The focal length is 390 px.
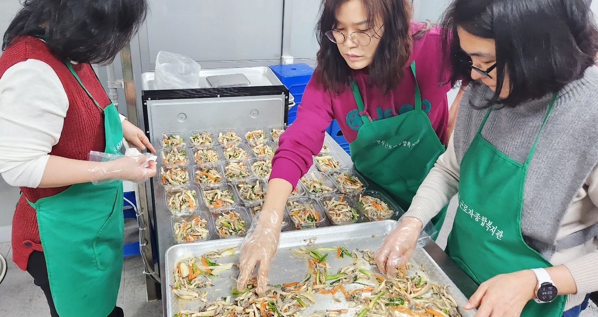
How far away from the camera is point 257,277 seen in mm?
1345

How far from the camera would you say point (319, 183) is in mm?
2027

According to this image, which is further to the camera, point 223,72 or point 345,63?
point 223,72

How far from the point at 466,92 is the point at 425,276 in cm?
72

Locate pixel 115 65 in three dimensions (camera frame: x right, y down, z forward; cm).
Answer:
(-167, -85, 355)

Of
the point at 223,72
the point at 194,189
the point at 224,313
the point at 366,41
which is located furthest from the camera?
the point at 223,72

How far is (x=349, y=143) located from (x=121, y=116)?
49.1 inches

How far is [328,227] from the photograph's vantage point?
1625mm

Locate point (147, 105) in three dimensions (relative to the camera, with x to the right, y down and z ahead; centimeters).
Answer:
(-91, -32, 234)

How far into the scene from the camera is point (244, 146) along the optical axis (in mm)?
2408

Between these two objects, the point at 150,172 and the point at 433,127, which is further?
the point at 433,127

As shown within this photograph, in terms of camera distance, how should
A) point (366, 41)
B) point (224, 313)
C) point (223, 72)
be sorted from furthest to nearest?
1. point (223, 72)
2. point (366, 41)
3. point (224, 313)

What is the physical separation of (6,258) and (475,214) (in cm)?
360

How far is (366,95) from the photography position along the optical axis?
1.86 meters

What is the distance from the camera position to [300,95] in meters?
3.29

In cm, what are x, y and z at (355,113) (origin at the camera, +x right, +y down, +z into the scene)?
(28, -22, 190)

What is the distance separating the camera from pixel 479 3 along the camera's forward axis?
1.07 m

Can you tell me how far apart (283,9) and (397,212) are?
2.81 meters

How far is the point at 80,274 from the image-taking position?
1704 millimetres

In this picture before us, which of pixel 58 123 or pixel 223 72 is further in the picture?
pixel 223 72

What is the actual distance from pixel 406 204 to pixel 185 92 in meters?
1.47

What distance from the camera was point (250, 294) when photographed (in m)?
1.34

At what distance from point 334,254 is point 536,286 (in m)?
0.69
